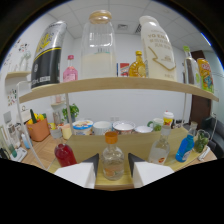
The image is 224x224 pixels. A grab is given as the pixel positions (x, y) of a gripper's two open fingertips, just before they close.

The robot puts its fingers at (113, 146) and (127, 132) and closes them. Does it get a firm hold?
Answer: No

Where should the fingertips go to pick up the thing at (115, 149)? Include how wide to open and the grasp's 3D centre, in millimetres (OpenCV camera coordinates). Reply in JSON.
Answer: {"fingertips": [[97, 153], [126, 152]], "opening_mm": 45, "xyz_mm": [0, 61, 121]}

